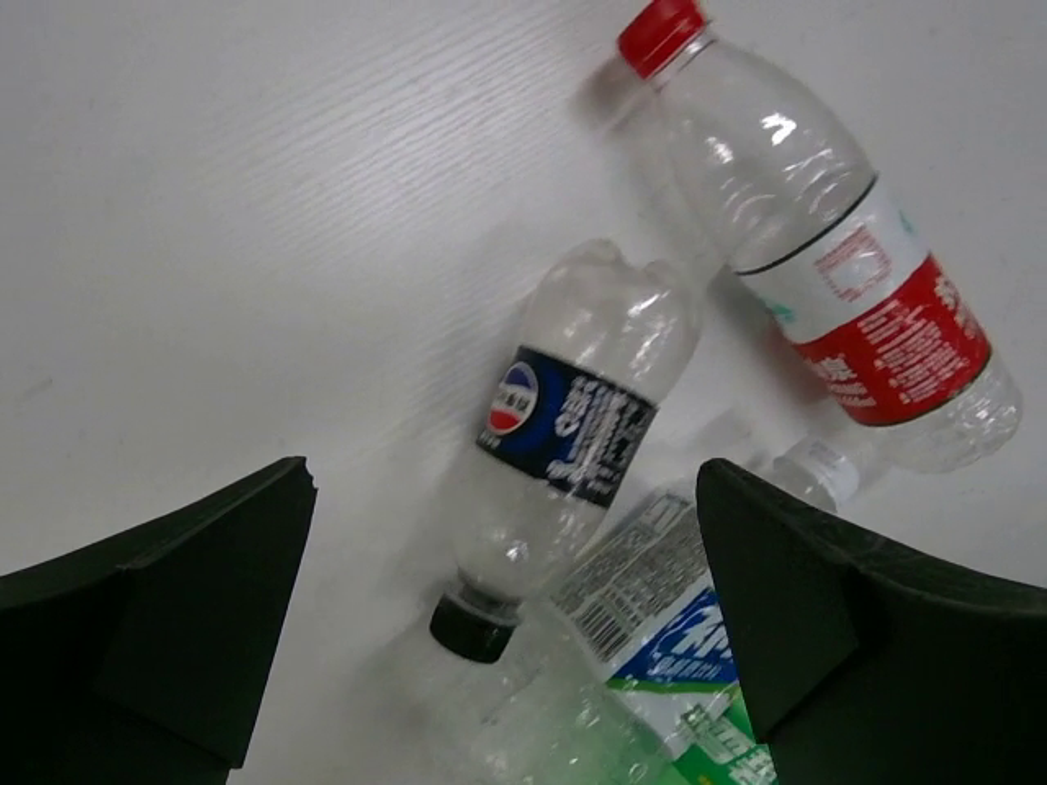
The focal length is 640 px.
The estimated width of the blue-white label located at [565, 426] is 2.1 inches.
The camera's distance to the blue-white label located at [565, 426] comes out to 8.3 inches.
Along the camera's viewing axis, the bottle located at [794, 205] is 9.2 inches out.
